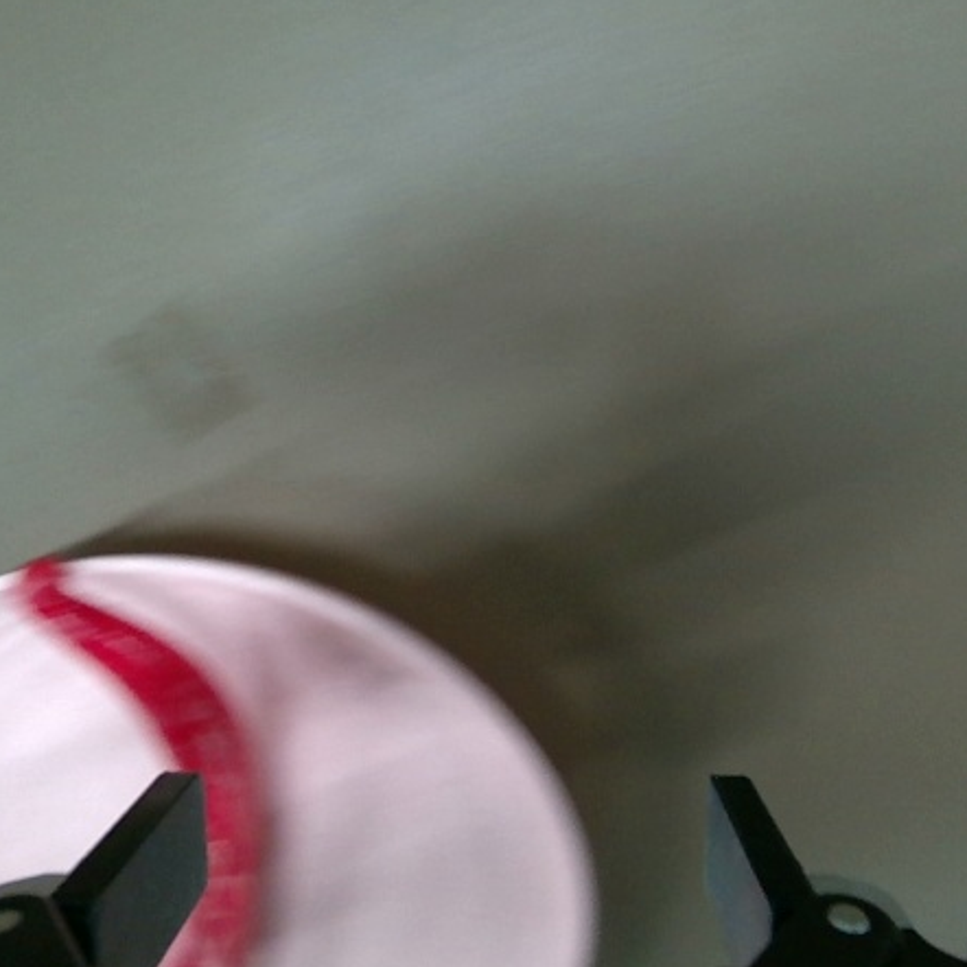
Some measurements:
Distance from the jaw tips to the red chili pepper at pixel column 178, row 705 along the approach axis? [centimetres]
Approximately 4.0 cm.

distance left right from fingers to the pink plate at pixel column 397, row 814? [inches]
0.7 in to the left, more or less.

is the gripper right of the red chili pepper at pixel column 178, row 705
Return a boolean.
True

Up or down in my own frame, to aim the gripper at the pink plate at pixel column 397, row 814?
The gripper should go down.

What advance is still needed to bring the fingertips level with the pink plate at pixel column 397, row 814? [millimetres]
The pink plate at pixel column 397, row 814 is 45 mm ahead.

